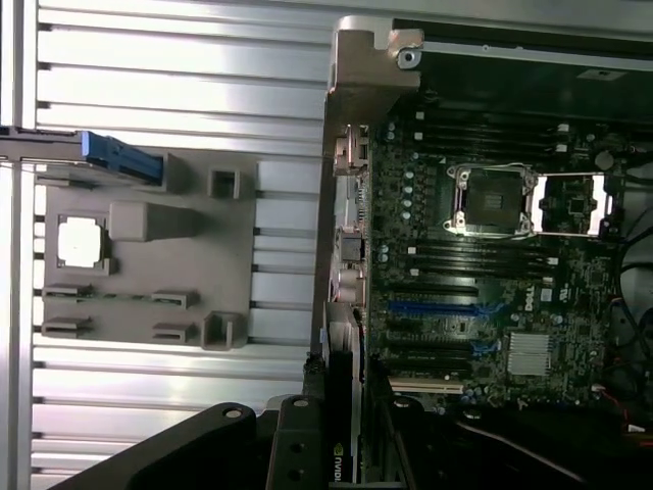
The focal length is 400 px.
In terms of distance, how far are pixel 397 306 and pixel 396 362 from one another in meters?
0.061

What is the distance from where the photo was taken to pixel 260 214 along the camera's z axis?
17.01 inches

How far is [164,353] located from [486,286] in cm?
35.4

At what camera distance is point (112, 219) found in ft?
0.933

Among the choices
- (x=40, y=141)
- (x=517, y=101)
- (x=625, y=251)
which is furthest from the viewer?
(x=625, y=251)

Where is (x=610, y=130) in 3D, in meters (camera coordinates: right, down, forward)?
(0.299, -0.125, 0.417)

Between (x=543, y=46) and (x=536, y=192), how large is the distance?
0.589ft

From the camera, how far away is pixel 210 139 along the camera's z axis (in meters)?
0.426

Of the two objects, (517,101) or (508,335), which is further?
(508,335)

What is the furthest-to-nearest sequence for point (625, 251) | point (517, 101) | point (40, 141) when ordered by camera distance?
point (625, 251)
point (517, 101)
point (40, 141)

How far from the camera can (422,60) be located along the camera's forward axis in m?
0.281

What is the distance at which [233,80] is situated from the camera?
42.3 cm

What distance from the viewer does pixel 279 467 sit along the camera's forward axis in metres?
0.076

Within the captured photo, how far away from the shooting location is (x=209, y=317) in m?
0.406

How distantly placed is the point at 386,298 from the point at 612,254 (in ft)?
0.815

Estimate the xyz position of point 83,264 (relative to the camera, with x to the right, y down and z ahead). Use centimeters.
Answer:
(-24.9, 1.6, 40.9)

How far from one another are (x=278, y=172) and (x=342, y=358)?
1.061 ft

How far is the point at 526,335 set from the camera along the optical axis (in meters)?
0.421

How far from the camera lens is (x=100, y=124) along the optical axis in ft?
1.387

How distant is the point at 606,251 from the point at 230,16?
1.546 feet

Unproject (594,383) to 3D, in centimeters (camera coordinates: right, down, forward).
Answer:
(29.3, 14.6, 43.4)

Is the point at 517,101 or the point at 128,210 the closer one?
the point at 128,210
